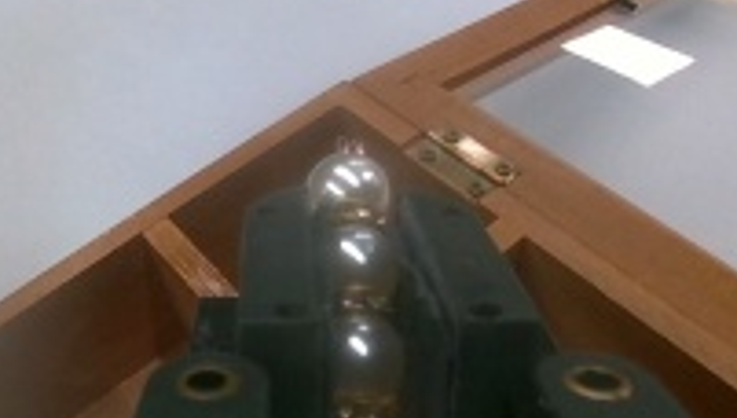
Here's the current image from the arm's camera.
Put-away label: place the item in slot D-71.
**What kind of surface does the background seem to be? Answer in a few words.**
A plain, pale grey surface

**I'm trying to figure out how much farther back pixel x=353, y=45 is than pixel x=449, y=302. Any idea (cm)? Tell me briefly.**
Roughly 23.2 centimetres.

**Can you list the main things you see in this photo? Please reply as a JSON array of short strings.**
["wooden box with compartments", "open lid with a clear panel", "brass-coloured hinge", "shiny round beads", "dark green gripper jaws"]

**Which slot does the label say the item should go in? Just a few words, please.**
Slot D-71

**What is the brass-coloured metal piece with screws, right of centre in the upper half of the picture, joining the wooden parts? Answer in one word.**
Hinge

